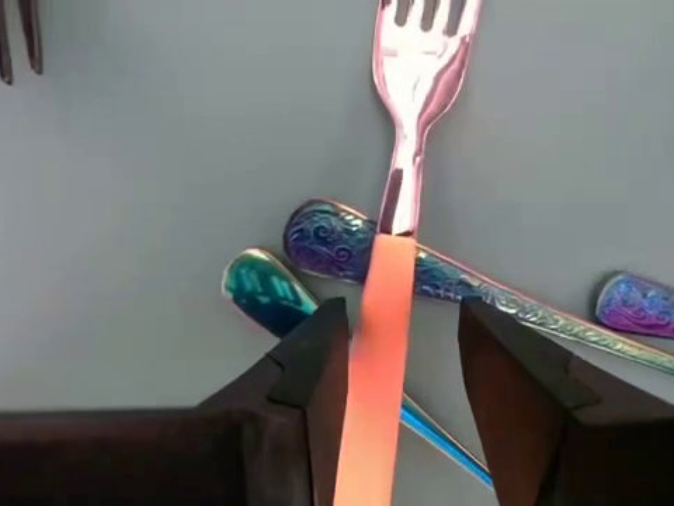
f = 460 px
[request] Quick one: the gold-handled fork at [400, 198] nearer the lens than the spot at pixel [525, 409]? Format: JSON
[reply] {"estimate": false}
[request] If I drew a straight line from the spot at pixel [619, 100] to the gold-handled fork at [400, 198], how long would it be? [metres] Format: JSON
[reply] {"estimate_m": 0.066}
[request] Along the viewing direction, how far away is the spot at pixel [208, 163]? [metres] Format: JSON
[reply] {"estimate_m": 0.120}
[request] What's the range from the camera to the spot at pixel [619, 100]? [metres] Format: JSON
[reply] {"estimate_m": 0.119}
